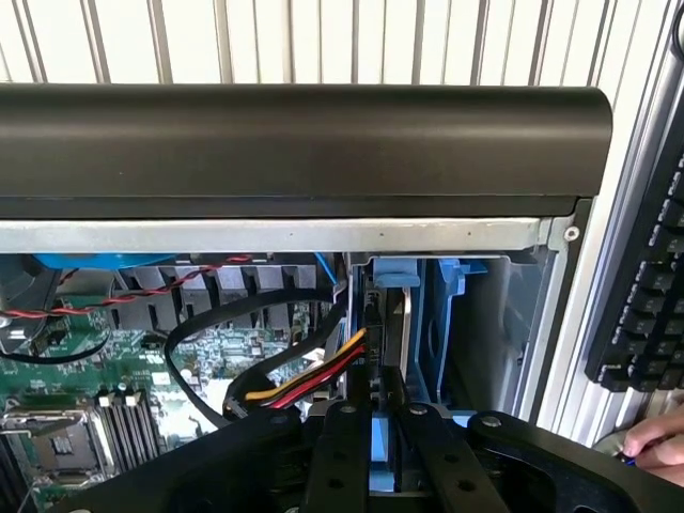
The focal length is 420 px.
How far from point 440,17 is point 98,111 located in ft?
0.733

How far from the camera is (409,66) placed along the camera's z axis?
272 mm

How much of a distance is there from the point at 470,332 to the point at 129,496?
0.603 ft

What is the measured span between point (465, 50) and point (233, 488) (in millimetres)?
277

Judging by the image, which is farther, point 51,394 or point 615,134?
point 51,394

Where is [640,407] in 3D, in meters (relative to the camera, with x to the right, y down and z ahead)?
(0.281, 0.138, 0.391)

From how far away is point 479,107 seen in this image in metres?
0.122

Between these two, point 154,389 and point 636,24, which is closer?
point 636,24

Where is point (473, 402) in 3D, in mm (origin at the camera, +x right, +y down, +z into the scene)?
(70, 74, 220)

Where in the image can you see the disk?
(391, 322)

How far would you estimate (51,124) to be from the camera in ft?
0.384

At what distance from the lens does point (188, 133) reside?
118mm

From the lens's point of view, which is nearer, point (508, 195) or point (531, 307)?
point (508, 195)

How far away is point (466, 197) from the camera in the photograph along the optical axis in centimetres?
12.8

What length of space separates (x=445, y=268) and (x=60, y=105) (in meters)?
0.142

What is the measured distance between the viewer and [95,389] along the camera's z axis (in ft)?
1.109

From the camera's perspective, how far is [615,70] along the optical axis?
27.4 cm

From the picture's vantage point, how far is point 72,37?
256 millimetres
